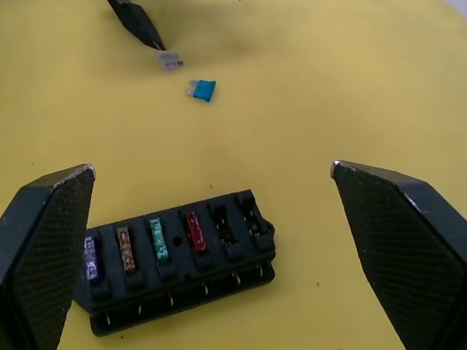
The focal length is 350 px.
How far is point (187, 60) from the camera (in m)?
0.26
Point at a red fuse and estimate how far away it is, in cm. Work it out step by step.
Location: (199, 246)
Edges: (192, 212), (201, 253)
Span in pixels = sqrt((201 - 192)^2 + (253 - 212)^2) = 42 px
True span ≈ 2.0 cm
Depth = focal length * true span / span in pixels = 350 * 2.0 / 42 = 16.7 cm
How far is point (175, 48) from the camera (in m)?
0.27
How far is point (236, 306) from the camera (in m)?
0.17
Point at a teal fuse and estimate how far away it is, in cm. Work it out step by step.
Location: (162, 253)
Edges: (154, 220), (164, 262)
Span in pixels = sqrt((164 - 154)^2 + (262 - 220)^2) = 43 px
True span ≈ 2.0 cm
Depth = focal length * true span / span in pixels = 350 * 2.0 / 43 = 16.3 cm
